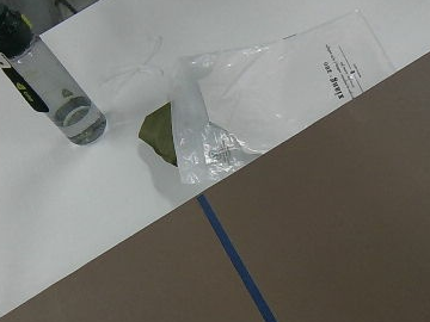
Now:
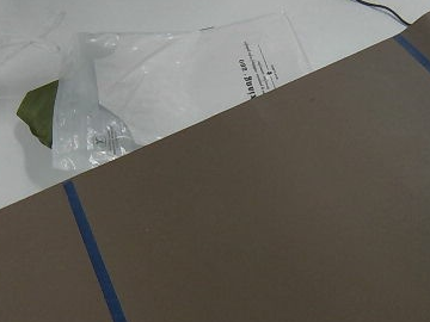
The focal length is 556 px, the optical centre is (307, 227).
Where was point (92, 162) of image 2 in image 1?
[212, 174]
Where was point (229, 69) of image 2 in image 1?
[316, 73]
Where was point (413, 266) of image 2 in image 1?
out of view
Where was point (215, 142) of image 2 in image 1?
[320, 147]
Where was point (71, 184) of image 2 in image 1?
[203, 198]
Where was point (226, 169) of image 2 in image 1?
[333, 171]
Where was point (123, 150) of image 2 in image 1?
[236, 160]
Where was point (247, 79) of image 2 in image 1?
[333, 80]
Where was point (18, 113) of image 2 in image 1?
[140, 136]
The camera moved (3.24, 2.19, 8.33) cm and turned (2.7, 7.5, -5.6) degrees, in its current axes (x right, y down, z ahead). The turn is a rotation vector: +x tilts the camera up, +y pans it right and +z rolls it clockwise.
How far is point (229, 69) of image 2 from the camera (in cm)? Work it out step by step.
Same point in image 1: (316, 73)
Lens distortion: small
Without the rotation = (316, 73) rotated by (-2.7, -7.5, 5.6) degrees = (257, 98)
Parallax in y = 98 - 69 = 29 px
Pixels from centre = 98 - 227 = -129 px
Depth = (focal length * move down - pixels from centre * move ahead) / parallax = (556 * 2.19 - (-129) * 8.33) / 29 = (1217.64 - (-1074.57)) / 29 = 2292.21 / 29 = 79.0 cm
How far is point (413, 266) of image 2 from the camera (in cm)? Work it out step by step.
Same point in image 1: out of view, so can't triangulate
Estimated depth ≈ 47.8 cm
